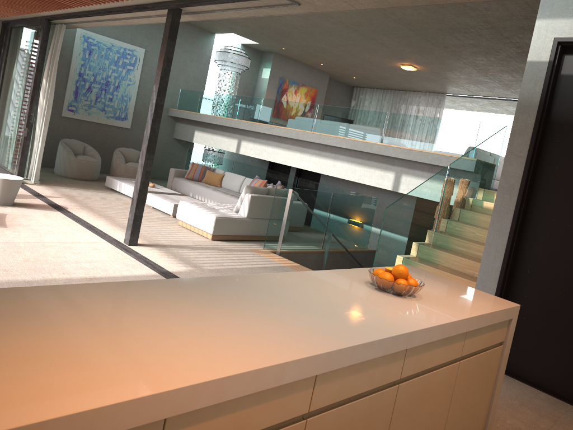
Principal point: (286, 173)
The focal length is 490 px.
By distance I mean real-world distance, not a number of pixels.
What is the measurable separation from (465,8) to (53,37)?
722 cm

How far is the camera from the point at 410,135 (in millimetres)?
8380

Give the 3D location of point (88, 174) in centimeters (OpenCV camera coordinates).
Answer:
(-425, 3, 1059)

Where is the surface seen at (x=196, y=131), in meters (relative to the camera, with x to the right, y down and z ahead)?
(-2.35, -1.10, 12.87)

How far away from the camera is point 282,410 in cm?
164

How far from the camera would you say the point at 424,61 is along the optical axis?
12.1 meters

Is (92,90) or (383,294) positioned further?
(92,90)

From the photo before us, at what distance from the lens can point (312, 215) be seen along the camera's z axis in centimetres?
809

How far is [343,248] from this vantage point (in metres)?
8.58

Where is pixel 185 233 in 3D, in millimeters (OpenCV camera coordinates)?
(-1521, 899, 7445)

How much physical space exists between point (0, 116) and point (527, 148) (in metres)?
9.51

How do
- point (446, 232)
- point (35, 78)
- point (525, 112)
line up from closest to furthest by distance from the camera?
1. point (525, 112)
2. point (446, 232)
3. point (35, 78)

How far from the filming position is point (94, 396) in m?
1.17

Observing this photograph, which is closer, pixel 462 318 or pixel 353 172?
pixel 462 318

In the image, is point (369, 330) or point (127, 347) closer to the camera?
point (127, 347)

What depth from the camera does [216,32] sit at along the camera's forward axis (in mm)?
13768

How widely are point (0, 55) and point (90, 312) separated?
34.8 ft

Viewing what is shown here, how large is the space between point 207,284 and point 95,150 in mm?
9910

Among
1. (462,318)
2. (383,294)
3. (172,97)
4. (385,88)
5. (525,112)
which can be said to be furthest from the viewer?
(385,88)

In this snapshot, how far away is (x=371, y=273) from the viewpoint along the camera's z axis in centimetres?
275

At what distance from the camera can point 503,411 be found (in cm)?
361

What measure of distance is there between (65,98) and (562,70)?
10325 mm

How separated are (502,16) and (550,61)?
13.2 feet
